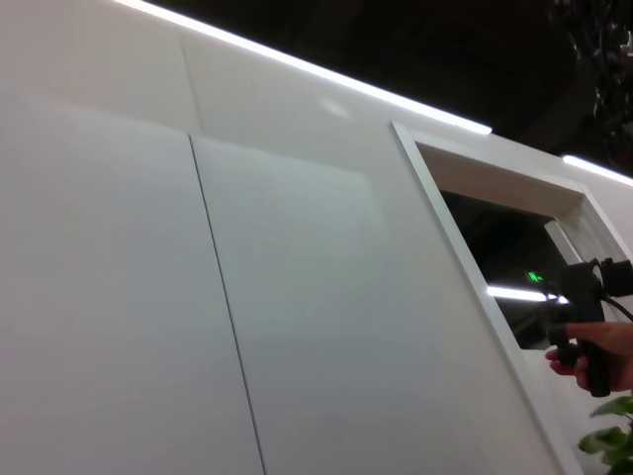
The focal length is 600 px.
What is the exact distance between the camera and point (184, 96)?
106.4 centimetres

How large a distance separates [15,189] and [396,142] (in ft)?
2.98

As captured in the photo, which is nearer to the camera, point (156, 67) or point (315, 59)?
point (156, 67)

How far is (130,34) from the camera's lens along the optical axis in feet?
3.54

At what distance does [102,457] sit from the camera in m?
0.62

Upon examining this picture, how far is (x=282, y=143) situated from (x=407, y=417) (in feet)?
1.82

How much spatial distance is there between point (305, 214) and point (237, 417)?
0.42m

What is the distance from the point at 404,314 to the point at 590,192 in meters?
1.22

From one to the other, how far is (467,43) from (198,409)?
3.17 m

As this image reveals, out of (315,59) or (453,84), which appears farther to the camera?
(453,84)

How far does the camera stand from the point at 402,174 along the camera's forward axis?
136.4 cm

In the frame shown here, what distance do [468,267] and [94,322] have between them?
811 millimetres

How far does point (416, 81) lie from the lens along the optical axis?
140.86 inches

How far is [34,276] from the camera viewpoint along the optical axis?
690mm

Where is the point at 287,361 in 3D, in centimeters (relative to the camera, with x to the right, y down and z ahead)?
(-5.0, 17.1, 83.3)

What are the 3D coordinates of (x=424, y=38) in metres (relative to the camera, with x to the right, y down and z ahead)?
(0.557, -1.102, 3.306)

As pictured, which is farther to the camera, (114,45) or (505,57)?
(505,57)

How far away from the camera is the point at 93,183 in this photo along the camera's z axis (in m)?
0.82

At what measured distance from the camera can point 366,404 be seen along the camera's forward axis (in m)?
0.87

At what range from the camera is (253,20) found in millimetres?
2873

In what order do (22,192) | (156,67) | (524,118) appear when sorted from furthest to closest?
(524,118), (156,67), (22,192)

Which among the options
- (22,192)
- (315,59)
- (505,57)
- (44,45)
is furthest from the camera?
(505,57)

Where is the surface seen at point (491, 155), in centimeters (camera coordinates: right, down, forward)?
(47.9, -23.7, 171.6)
